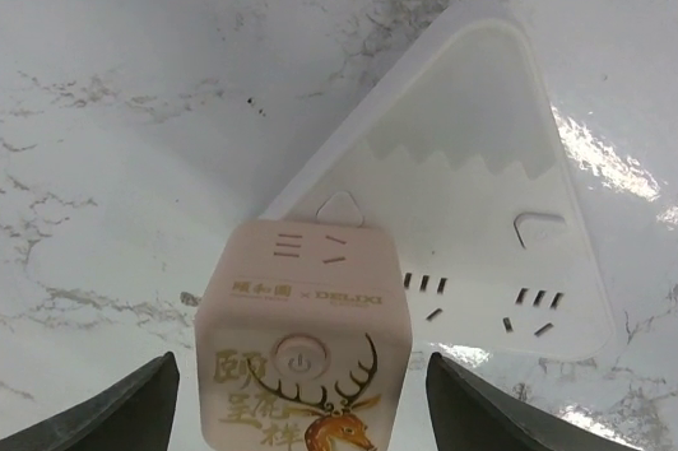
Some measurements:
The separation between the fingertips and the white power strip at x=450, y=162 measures 3.0 inches.
